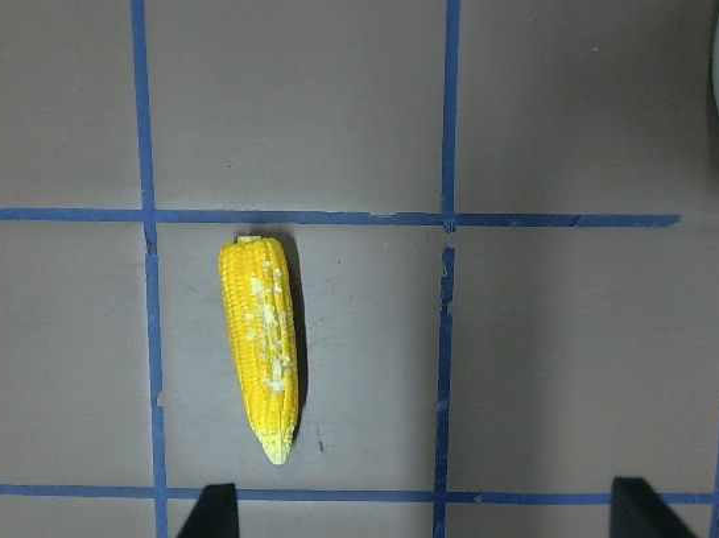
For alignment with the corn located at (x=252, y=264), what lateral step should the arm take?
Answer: Taken left-right from the claw, the corn is located 103 mm to the left.
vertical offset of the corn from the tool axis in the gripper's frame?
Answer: The up/down offset of the corn from the tool axis, in the gripper's frame, is 34 mm up.
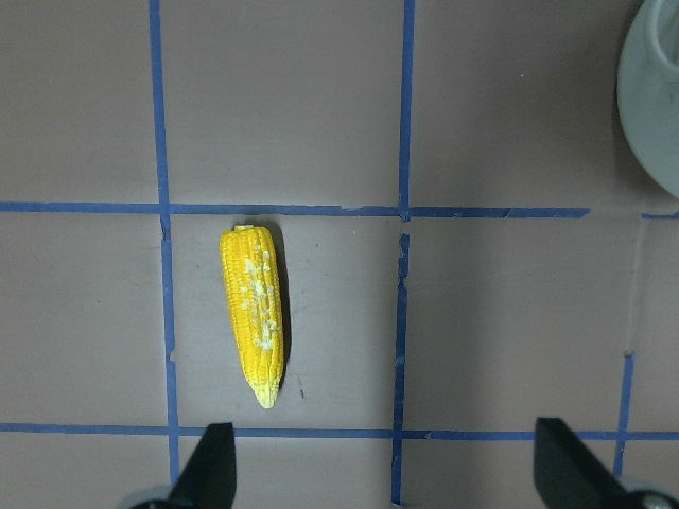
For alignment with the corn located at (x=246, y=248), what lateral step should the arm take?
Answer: Taken left-right from the claw, the corn is located 103 mm to the left.
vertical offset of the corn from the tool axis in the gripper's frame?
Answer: The up/down offset of the corn from the tool axis, in the gripper's frame, is 32 mm up.
